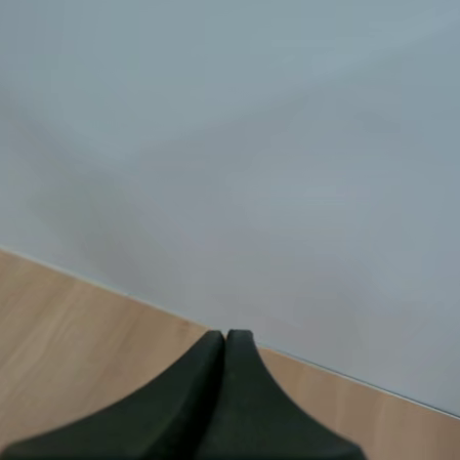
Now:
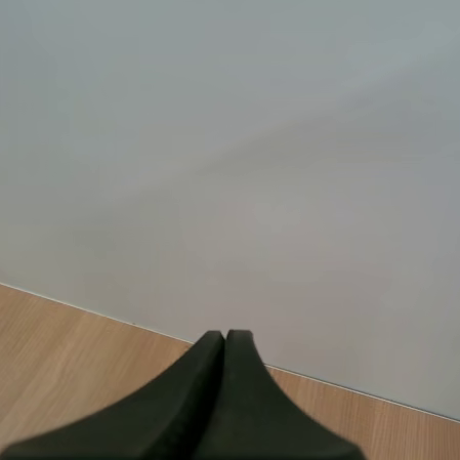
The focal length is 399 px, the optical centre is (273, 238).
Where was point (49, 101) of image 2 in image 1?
[114, 19]
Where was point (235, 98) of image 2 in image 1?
[373, 35]
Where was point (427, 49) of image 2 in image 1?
out of view
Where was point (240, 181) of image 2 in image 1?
[347, 152]
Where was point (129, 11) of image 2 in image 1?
out of view
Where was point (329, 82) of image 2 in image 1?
out of view
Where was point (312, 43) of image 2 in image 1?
out of view
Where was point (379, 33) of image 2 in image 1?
out of view
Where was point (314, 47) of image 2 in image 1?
out of view
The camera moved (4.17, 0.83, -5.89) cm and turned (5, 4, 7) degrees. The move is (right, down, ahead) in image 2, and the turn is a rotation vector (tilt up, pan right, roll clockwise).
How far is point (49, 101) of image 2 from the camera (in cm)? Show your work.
Same point in image 1: (114, 19)
Lens distortion: small
With the camera's turn undone = (114, 19) rotated by (-5, -4, -7) degrees = (65, 78)
Parallax in y = 78 − 101 = -23 px
Pixels from centre = 78 − 238 = -160 px
Depth = (focal length × move down − pixels from centre × move ahead) ÷ parallax = (399 × 0.83 − (-160) × (-5.89)) ÷ (-23) = (331.17 − 942.4) ÷ (-23) = -611.23 ÷ (-23) = 26.6 cm
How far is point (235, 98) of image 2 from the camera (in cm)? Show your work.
Same point in image 1: (373, 35)
Lens distortion: small
With the camera's turn undone = (373, 35) rotated by (-5, -4, -7) degrees = (319, 71)
Parallax in x = 319 − 235 = 84 px
Pixels from centre = 319 − 273 = 46 px
Depth = (focal length × move right − pixels from centre × move ahead) ÷ parallax = (399 × 4.17 − 46 × (-5.89)) ÷ 84 = (1663.83 − (-270.94)) ÷ 84 = 1934.77 ÷ 84 = 23.0 cm
